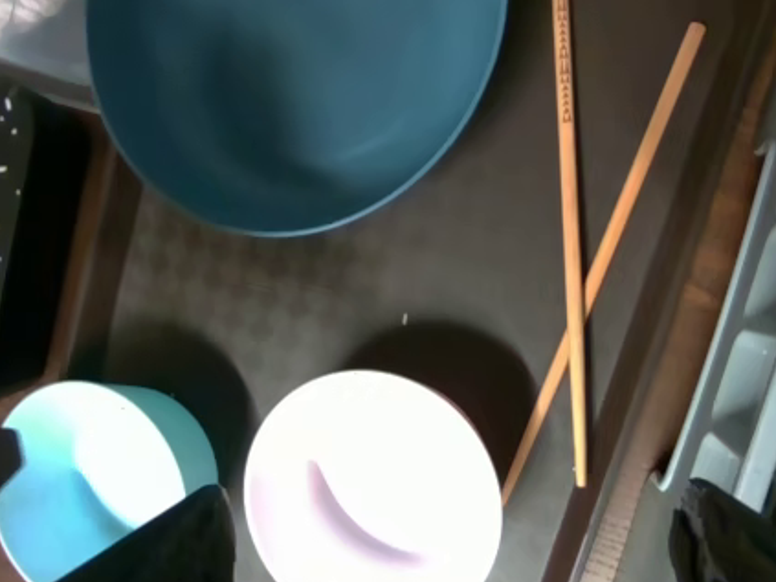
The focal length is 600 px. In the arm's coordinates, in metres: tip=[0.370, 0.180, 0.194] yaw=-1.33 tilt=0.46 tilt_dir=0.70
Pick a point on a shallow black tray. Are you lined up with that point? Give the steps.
Shallow black tray: at (32, 142)
Spot straight below the gripper: (533, 381)
Error right in the picture ≈ -0.253 m
Error up in the picture ≈ 0.119 m
Picture right, in the arm's axes = (cos(yaw), sin(yaw)) = (cos(-1.33), sin(-1.33)) = (0.238, -0.971)
Picture up, in the arm's axes = (-sin(yaw), cos(yaw)) = (0.971, 0.238)
Move = error right · picture right + error up · picture up = -0.253 · (0.238, -0.971) + 0.119 · (0.971, 0.238) = (0.055, 0.274) m
Goal = tip + move = (0.370, 0.180) + (0.055, 0.274) = (0.425, 0.454) m
Length of the move = √(0.055² + 0.274²) = 0.279 m
Lined up (within 0.02 m)? 0.279 ≥ 0.02, so no
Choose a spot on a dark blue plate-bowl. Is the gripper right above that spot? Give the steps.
Dark blue plate-bowl: at (288, 96)
Spot straight below the gripper: (533, 381)
Error right in the picture ≈ -0.126 m
Error up in the picture ≈ 0.144 m
Picture right, in the arm's axes = (cos(yaw), sin(yaw)) = (cos(-1.33), sin(-1.33)) = (0.238, -0.971)
Picture up, in the arm's axes = (-sin(yaw), cos(yaw)) = (0.971, 0.238)
Move = error right · picture right + error up · picture up = -0.126 · (0.238, -0.971) + 0.144 · (0.971, 0.238) = (0.110, 0.157) m
Goal = tip + move = (0.370, 0.180) + (0.110, 0.157) = (0.480, 0.337) m
Length of the move = √(0.110² + 0.157²) = 0.192 m
Lined up (within 0.02 m)? 0.192 ≥ 0.02, so no
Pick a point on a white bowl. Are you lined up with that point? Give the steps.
White bowl: at (373, 500)
Spot straight below the gripper: (533, 381)
Error right in the picture ≈ -0.077 m
Error up in the picture ≈ -0.060 m
Picture right, in the arm's axes = (cos(yaw), sin(yaw)) = (cos(-1.33), sin(-1.33)) = (0.238, -0.971)
Picture up, in the arm's axes = (-sin(yaw), cos(yaw)) = (0.971, 0.238)
Move = error right · picture right + error up · picture up = -0.077 · (0.238, -0.971) + (-0.060) · (0.971, 0.238) = (-0.077, 0.060) m
Goal = tip + move = (0.370, 0.180) + (-0.077, 0.060) = (0.293, 0.240) m
Length of the move = √((-0.077)² + 0.060²) = 0.098 m
Lined up (within 0.02 m)? 0.098 ≥ 0.02, so no
